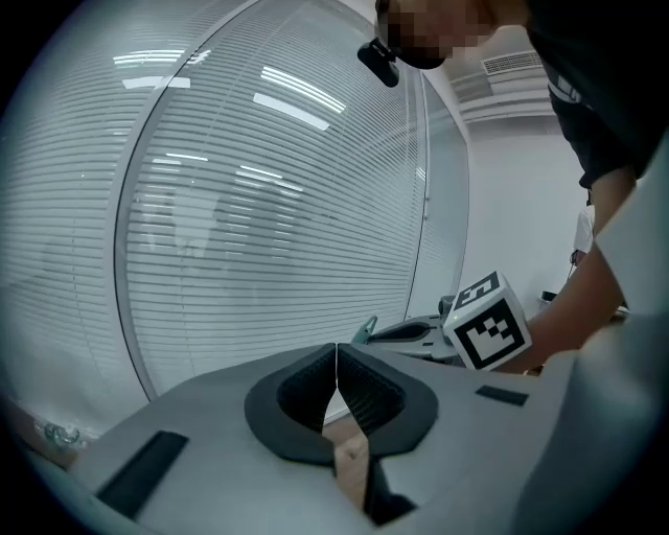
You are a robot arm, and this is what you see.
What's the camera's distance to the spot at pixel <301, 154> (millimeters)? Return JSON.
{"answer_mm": 407}

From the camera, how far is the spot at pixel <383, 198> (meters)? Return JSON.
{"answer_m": 0.619}

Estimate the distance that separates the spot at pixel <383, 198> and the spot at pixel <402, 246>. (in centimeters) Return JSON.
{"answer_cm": 26.4}

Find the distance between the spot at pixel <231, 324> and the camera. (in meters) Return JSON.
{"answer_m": 0.383}

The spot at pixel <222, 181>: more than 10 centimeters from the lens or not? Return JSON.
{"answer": true}

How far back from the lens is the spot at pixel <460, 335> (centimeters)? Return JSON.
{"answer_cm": 11.3}

